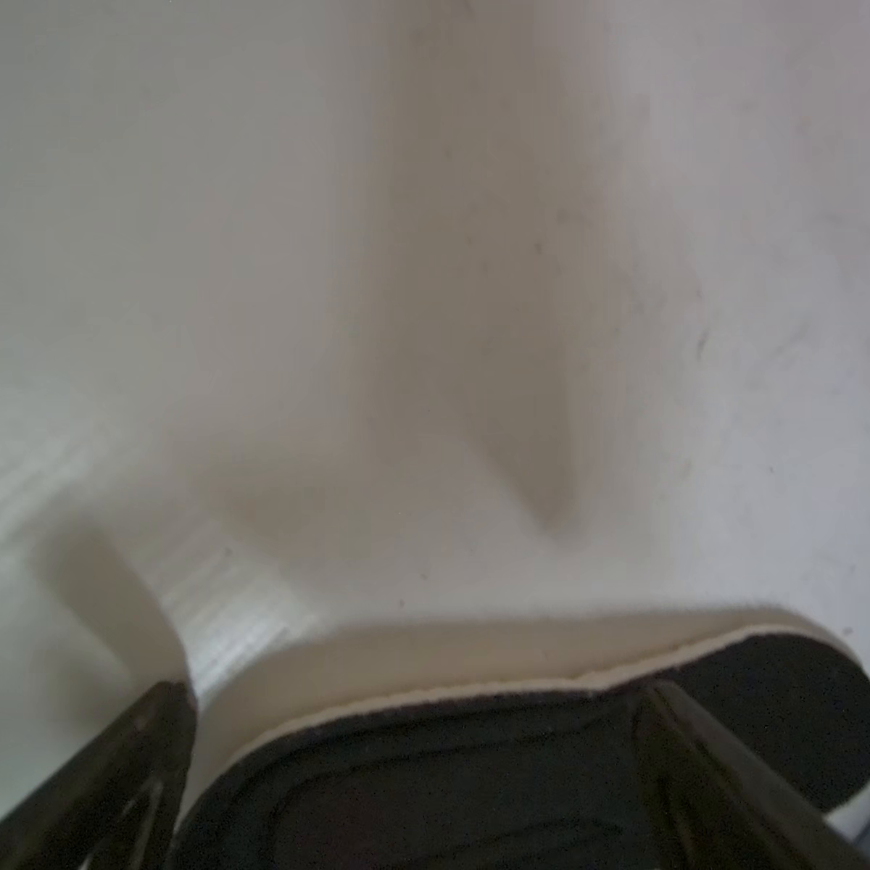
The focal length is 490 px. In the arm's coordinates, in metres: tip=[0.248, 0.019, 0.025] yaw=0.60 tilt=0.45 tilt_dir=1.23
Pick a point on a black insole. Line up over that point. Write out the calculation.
Black insole: at (487, 781)
Spot straight below the gripper: (387, 649)
Gap right in the picture ≈ 0.025 m
Gap up in the picture ≈ -0.039 m
Picture right, in the arm's axes = (cos(yaw), sin(yaw)) = (cos(0.60), sin(0.60)) = (0.825, 0.565)
Picture up, in the arm's axes = (-sin(yaw), cos(yaw)) = (-0.565, 0.825)
Move = gap right × picture right + gap up × picture up = 0.025 × (0.825, 0.565) + (-0.039) × (-0.565, 0.825) = (0.043, -0.018) m
Goal = tip + move = (0.248, 0.019) + (0.043, -0.018) = (0.291, 0.001) m
Length of the move = √(0.043² + (-0.018)²) = 0.047 m
Lined up before moving (within 0.02 m)? 0.047 ≥ 0.02, so no
